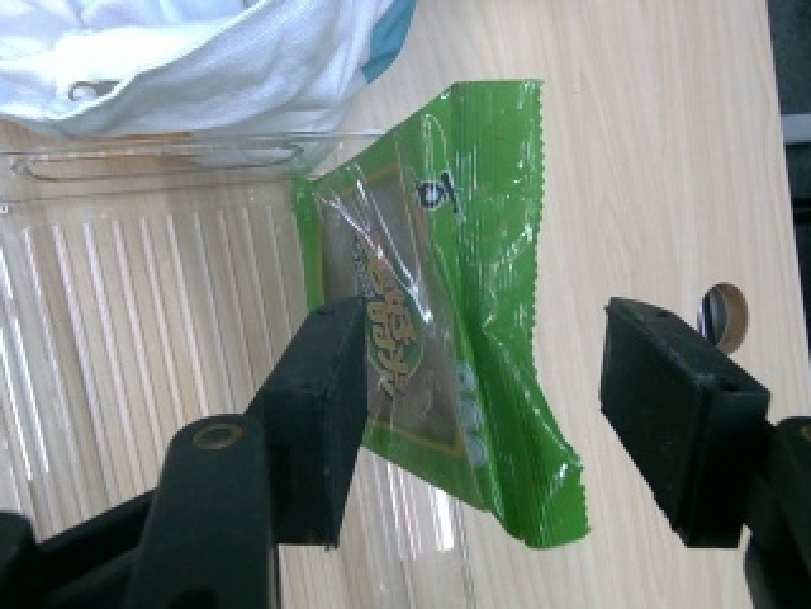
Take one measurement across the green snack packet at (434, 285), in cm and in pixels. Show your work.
Real size ~ 10.7 cm
Edges: (416, 112), (458, 498)
Apparent size = sqrt((458 - 416)**2 + (498 - 112)**2) = 388 px
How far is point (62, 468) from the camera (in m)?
0.22
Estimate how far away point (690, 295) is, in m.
0.36
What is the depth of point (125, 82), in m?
0.14
